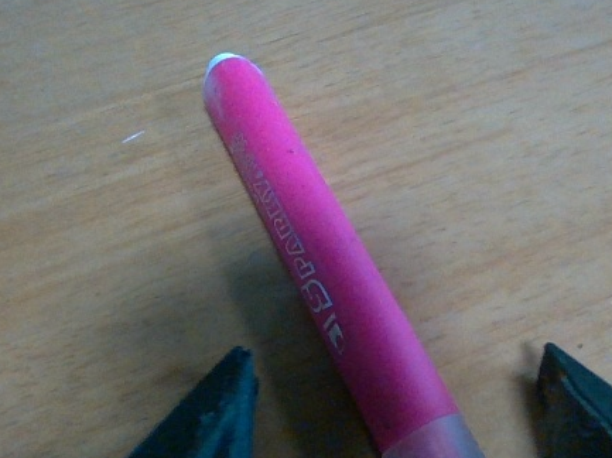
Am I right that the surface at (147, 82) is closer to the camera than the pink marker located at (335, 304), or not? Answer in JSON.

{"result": false}

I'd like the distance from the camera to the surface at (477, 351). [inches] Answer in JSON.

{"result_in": 4.2}

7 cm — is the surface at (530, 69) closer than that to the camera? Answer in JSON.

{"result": false}

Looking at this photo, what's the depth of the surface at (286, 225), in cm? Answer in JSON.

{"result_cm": 11.4}

